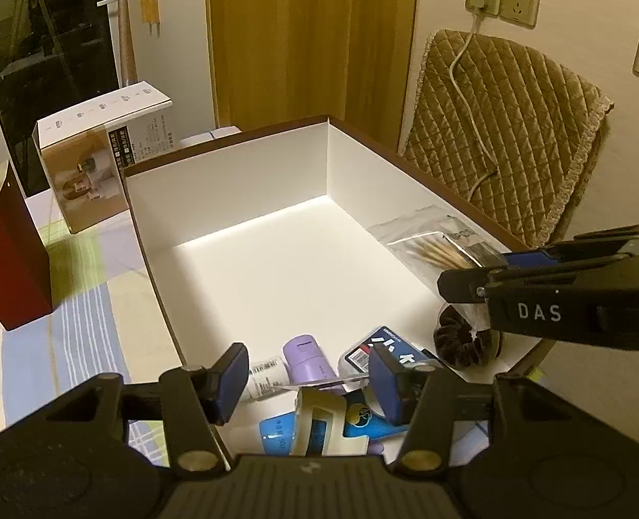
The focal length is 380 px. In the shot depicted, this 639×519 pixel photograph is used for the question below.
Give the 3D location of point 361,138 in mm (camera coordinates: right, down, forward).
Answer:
(46, -132, 402)

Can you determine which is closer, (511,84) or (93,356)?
(93,356)

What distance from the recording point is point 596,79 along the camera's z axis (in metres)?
0.50

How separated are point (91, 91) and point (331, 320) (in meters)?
1.71

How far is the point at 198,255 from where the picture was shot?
1.361 ft

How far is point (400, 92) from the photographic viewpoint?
2.946ft

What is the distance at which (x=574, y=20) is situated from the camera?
47.3cm

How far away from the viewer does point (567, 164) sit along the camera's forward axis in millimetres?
557

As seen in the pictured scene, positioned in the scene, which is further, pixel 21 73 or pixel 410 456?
pixel 21 73

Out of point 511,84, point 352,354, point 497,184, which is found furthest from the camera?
point 497,184

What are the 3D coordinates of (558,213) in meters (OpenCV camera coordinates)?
(0.440, -0.083, 0.600)

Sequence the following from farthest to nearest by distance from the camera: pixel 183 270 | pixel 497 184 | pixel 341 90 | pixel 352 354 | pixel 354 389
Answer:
pixel 341 90 > pixel 497 184 > pixel 183 270 > pixel 352 354 > pixel 354 389

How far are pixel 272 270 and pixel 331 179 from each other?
0.15 metres

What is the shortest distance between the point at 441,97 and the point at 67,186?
2.364 ft

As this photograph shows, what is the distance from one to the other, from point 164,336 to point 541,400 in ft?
1.09

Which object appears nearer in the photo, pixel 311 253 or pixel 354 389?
pixel 354 389

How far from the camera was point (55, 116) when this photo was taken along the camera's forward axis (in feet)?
1.38

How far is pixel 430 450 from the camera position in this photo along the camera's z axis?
63mm

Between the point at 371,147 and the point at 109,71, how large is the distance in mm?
1616

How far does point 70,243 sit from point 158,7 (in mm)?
656

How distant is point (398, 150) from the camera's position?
1010mm

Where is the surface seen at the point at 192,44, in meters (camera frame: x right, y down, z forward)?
(-0.241, -0.412, 0.621)

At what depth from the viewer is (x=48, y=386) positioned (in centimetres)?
27.9
